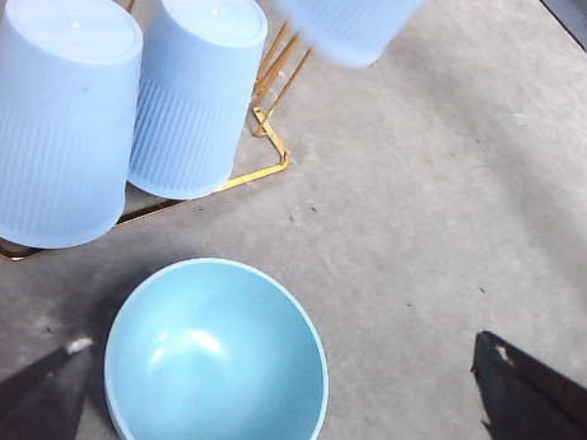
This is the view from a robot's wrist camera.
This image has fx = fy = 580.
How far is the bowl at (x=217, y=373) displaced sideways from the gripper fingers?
0.040 metres left
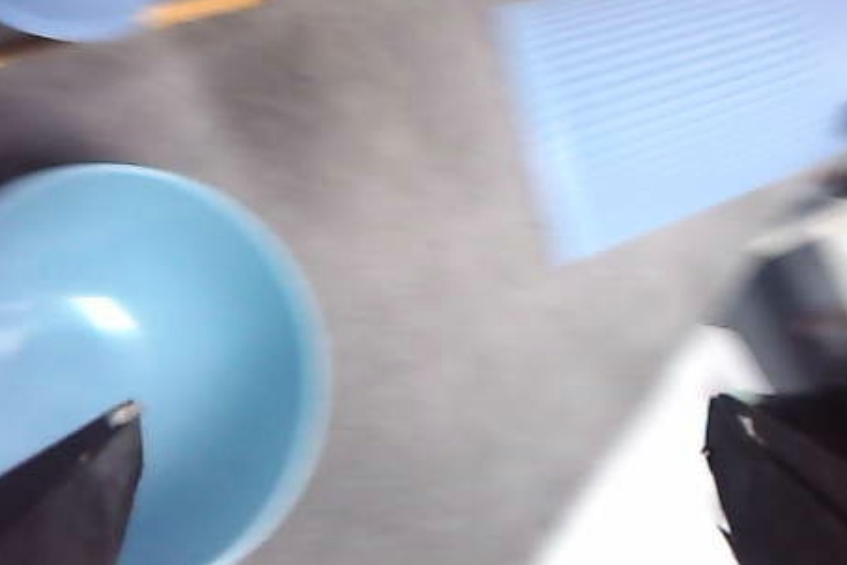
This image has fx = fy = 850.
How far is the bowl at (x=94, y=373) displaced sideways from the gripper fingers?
0.107 metres left
